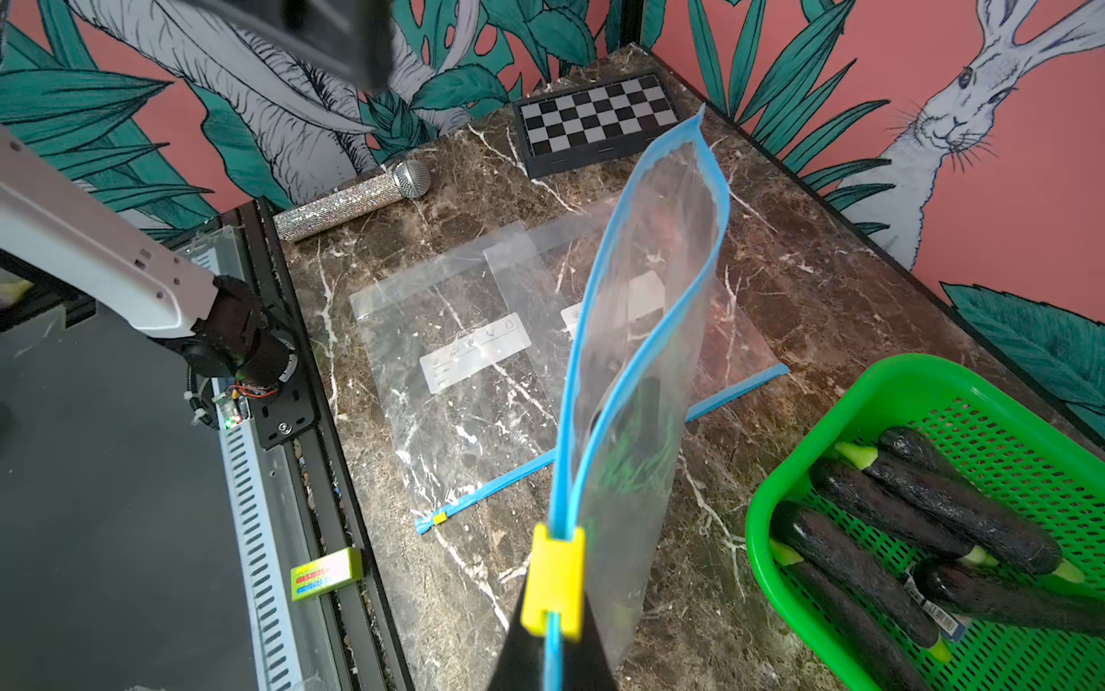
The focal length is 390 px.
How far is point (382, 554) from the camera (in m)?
0.416
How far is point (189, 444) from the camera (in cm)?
48.2
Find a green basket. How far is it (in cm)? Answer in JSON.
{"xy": [968, 433], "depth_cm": 35.1}
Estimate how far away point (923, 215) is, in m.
0.472
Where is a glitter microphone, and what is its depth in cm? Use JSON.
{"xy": [400, 183], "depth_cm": 58.1}
